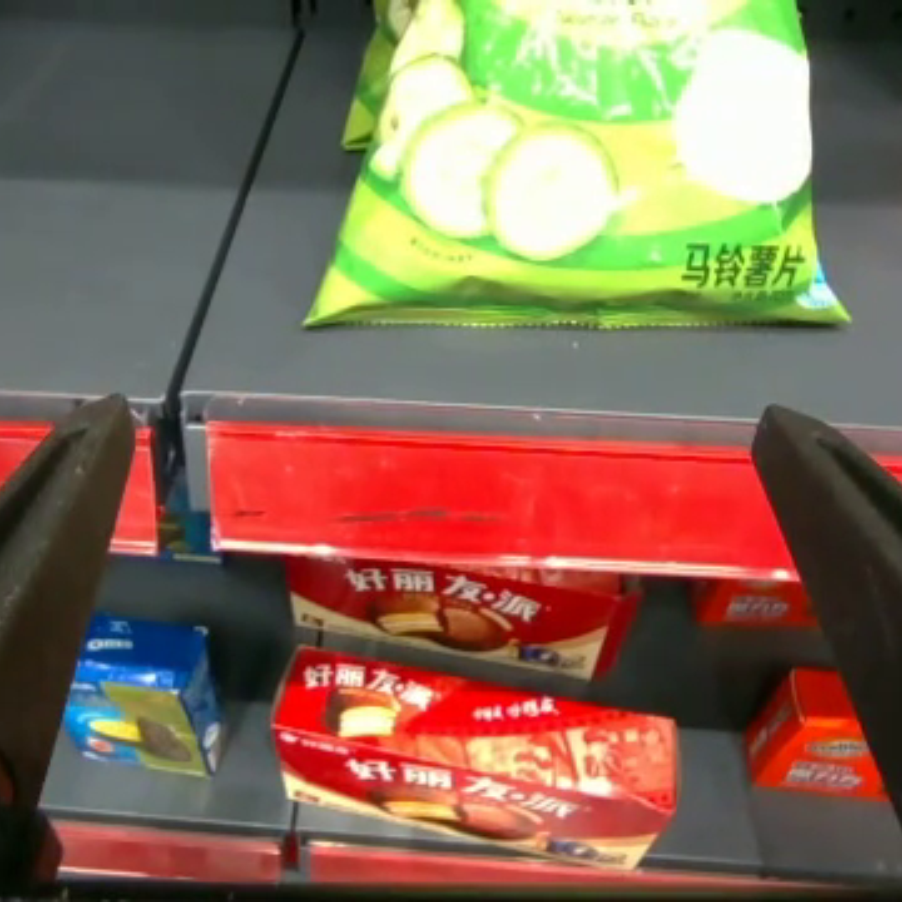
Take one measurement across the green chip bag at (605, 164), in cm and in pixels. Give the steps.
Physical size ≈ 13.3 cm
Edge pixels: (364, 164), (810, 164)
Size in pixels = 810 - 364 = 446 px
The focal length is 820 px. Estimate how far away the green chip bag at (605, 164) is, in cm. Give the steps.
Depth = focal length · physical size / size in pixels = 820 · 13.3 / 446 = 24.5 cm
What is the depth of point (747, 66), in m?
0.235
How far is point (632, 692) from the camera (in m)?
0.628
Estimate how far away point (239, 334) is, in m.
0.275
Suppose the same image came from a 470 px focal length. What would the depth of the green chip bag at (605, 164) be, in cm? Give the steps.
Depth = focal length · physical size / size in pixels = 470 · 13.3 / 446 = 14.0 cm
